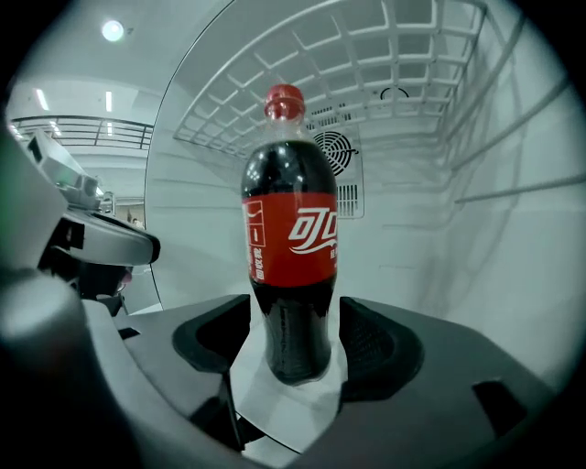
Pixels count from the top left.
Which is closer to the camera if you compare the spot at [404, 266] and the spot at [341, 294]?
the spot at [404, 266]

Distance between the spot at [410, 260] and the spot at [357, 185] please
15.0 centimetres

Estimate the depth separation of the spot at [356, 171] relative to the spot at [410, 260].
3.8 centimetres

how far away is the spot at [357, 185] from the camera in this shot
21.6 centimetres

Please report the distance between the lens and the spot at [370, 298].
21.2 centimetres

